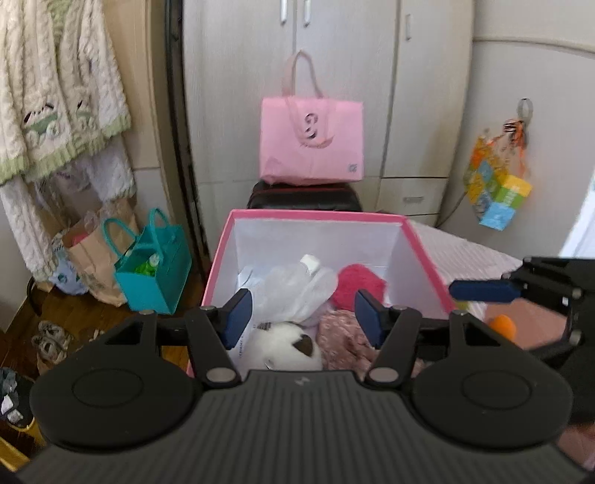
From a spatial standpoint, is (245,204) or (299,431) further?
(245,204)

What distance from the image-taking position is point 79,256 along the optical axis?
2.405ft

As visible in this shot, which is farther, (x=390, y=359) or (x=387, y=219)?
(x=387, y=219)

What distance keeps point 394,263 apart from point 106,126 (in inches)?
36.39

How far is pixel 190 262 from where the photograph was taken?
104.7 centimetres

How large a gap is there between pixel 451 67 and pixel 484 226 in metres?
0.618

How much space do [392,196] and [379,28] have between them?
0.669m

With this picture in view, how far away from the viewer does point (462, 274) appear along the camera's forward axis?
1.274 feet

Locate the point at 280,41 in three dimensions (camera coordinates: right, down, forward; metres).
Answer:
(-0.058, -0.581, 0.714)

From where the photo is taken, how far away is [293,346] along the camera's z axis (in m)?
0.215

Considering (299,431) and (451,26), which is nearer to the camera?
(299,431)

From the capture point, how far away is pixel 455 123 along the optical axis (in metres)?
0.943

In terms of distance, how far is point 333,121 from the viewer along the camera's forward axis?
2.608ft

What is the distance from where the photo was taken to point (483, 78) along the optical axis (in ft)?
2.570

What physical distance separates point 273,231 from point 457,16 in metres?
1.081

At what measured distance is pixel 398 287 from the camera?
31.0 cm

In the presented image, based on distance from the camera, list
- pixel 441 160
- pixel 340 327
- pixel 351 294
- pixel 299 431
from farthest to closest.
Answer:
pixel 441 160 > pixel 351 294 > pixel 340 327 > pixel 299 431

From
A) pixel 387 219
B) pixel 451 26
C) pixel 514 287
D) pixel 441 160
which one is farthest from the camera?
pixel 441 160

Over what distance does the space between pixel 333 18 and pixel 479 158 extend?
26.18 inches

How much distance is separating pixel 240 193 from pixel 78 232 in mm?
665

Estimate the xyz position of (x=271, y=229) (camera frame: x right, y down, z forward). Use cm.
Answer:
(-3.2, 0.0, 31.5)

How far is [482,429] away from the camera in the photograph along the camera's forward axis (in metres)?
0.035

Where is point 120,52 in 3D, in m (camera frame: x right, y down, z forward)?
(-0.652, -0.643, 0.696)
